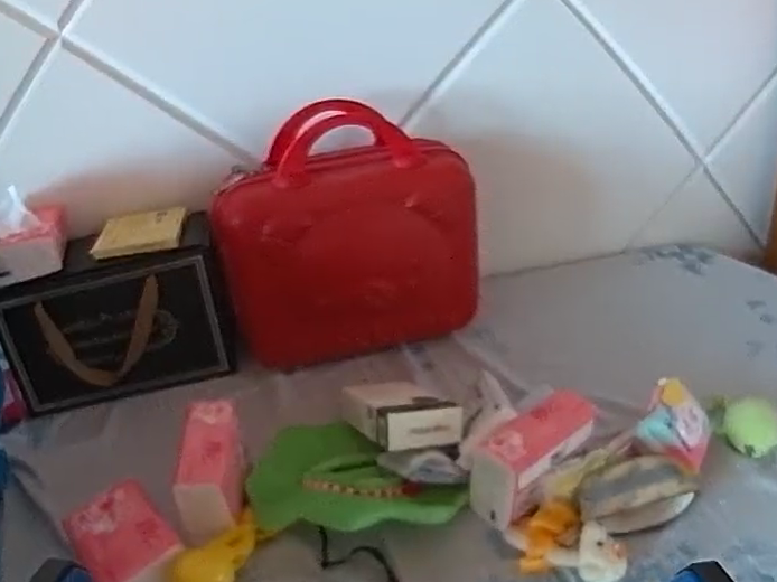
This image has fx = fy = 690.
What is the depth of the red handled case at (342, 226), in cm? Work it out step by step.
Physical size: about 29.3 cm
Opposite edges: (220, 254), (474, 197)
Size in pixels = sqrt((474 - 220)^2 + (254 - 197)^2) = 260 px
Distance = focal length * physical size / size in pixels = 690 * 29.3 / 260 = 77.8 cm
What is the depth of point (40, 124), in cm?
72.4
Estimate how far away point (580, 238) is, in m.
1.022
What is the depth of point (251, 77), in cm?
76.8
